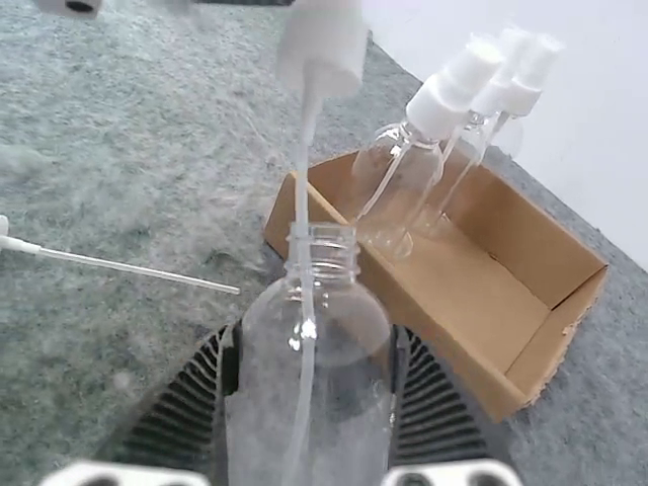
For the log: distance between the open bottle at (x=309, y=375) and the spot at pixel (x=234, y=139)?
=> around 22.6 cm
Estimate the camera's range to the spot at pixel (x=130, y=313).
=> around 20.9 cm
What is the distance between the camera and the spot at pixel (x=199, y=271)?
=> around 23.5 cm
Going by depth from the camera, is the spot at pixel (x=62, y=66) the nearer one relative to the open bottle at (x=309, y=375)? (yes/no)
=> no
depth check: the spot at pixel (x=189, y=96) vs the spot at pixel (x=165, y=188), which is farther
=> the spot at pixel (x=189, y=96)
